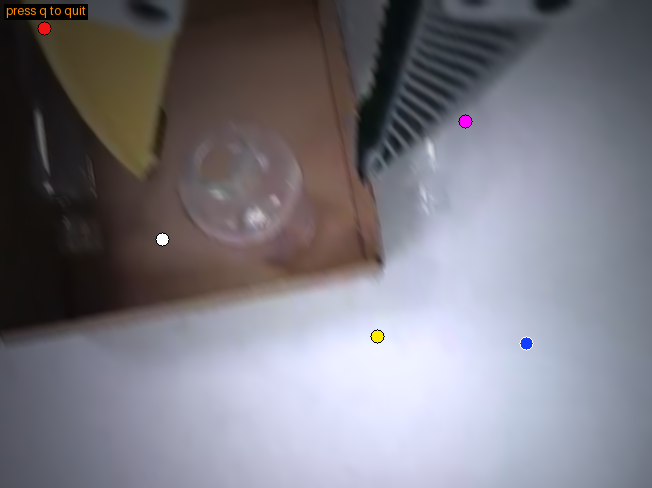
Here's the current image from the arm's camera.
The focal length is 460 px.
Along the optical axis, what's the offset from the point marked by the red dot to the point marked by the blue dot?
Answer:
The depth offset of the point marked by the blue dot relative to the point marked by the red dot is 13.9 centimeters.
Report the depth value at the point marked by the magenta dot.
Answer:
Relative to the camera, the point marked by the magenta dot sits at a depth of 22.9 centimeters.
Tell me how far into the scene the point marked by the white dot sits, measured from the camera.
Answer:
The camera sees the point marked by the white dot at a depth of 22.8 centimeters.
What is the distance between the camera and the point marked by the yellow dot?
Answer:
From the look of it, the point marked by the yellow dot is 22.0 centimeters from the camera.
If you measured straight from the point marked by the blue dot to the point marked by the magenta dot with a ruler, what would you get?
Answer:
A straight line from the point marked by the blue dot to the point marked by the magenta dot would be 11.1 centimeters long.
